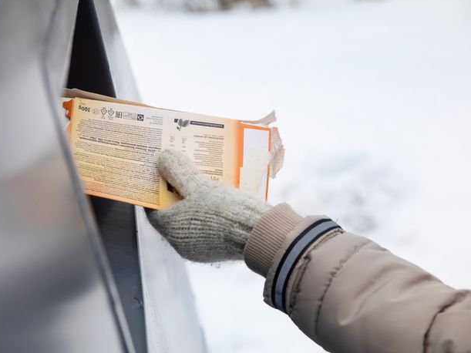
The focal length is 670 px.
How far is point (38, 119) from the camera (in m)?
0.457
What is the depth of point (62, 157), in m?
0.460
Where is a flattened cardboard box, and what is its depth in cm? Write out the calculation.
Pixel: (151, 131)
Edge pixels: (69, 139), (282, 159)
Span in the image = √((282 - 69)² + (159 - 139)²) = 214 px
Real span ≈ 24.5 cm
Depth = focal length × real span / span in the image = 670 × 24.5 / 214 = 76.7 cm
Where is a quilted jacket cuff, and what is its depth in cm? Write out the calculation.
Pixel: (270, 237)
Edge pixels: (250, 268), (291, 207)
Span in the image = √((291 - 250)² + (268 - 207)²) = 73 px
Real span ≈ 8.0 cm
Depth = focal length × real span / span in the image = 670 × 8.0 / 73 = 73.4 cm
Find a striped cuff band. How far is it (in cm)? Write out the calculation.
Pixel: (295, 257)
Edge pixels: (272, 303), (324, 219)
Span in the image = √((324 - 272)² + (303 - 219)²) = 99 px
Real span ≈ 10.5 cm
Depth = focal length × real span / span in the image = 670 × 10.5 / 99 = 71.1 cm
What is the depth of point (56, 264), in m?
0.462
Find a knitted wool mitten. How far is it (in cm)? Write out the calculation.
Pixel: (204, 213)
Edge pixels: (158, 163), (243, 249)
Span in the image = √((243 - 158)² + (249 - 163)²) = 121 px
Real span ≈ 13.8 cm
Depth = focal length × real span / span in the image = 670 × 13.8 / 121 = 76.4 cm
